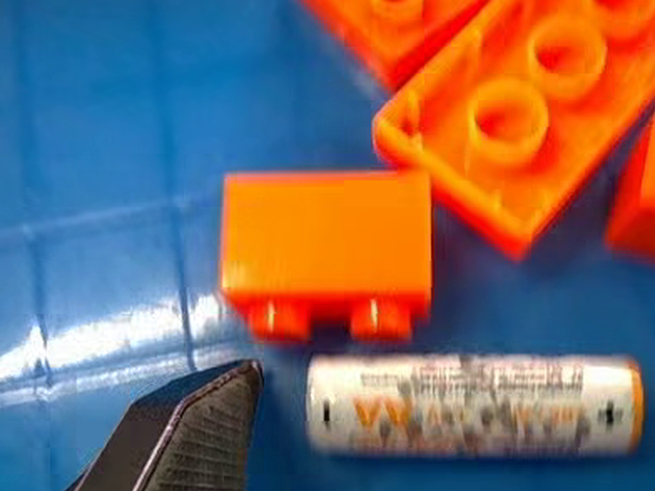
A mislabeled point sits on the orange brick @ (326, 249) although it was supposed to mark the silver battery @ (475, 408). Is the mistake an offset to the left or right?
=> left
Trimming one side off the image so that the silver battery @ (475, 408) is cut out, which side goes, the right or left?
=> right
